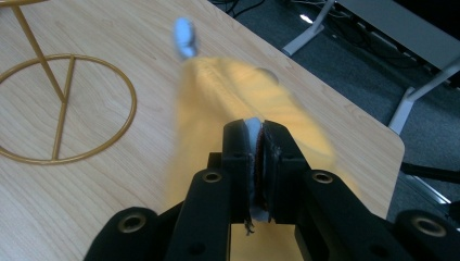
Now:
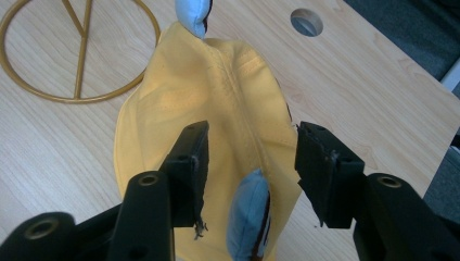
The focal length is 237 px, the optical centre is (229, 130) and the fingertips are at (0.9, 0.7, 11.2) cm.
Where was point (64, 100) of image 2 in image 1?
[41, 162]
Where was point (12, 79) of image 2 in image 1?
out of view
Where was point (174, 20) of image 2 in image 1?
[148, 82]
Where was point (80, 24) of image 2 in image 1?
[61, 91]
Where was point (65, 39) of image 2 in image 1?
[46, 105]
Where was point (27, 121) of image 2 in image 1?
[1, 185]
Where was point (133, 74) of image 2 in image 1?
[111, 133]
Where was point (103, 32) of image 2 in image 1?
[83, 97]
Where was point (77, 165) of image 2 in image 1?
[51, 227]
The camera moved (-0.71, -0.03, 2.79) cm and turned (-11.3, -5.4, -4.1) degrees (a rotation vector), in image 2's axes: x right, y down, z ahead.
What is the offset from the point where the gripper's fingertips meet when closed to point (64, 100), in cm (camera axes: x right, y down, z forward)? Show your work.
Match in image 1: (41, 162)
Lens distortion: small
Corrected for the turn = (41, 162) rotated by (11.3, 5.4, 4.1) degrees = (75, 103)
Disparity in x = 75 − 64 = 11 px
Pixels from centre = 75 − 229 = -154 px
Depth = (focal length × move right − pixels from centre × move ahead) ÷ disparity = (237 × (-0.71) − (-154) × 2.79) ÷ 11 = (-168.27 − (-429.66)) ÷ 11 = 261.39 ÷ 11 = 23.8 cm
Right of the camera ≈ -16.8 cm
Down from the camera ≈ -3.0 cm
From the fingertips = (right, down, depth) − fingertips = (-16.8, -3.0, 23.8) − (0.9, 0.7, 11.2) = (-17.7, -3.7, 12.6) cm
Between the fingers? no
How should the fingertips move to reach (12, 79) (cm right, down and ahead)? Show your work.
Match in image 1: out of view, so can't triangulate
Depth ≈ 22.9 cm
Right of the camera ≈ -21.2 cm
Down from the camera ≈ -4.9 cm
From the fingertips = (right, down, depth) − fingertips = (-21.2, -4.9, 22.9) − (0.9, 0.7, 11.2) = (-22.1, -5.6, 11.7) cm
Between the fingers? no
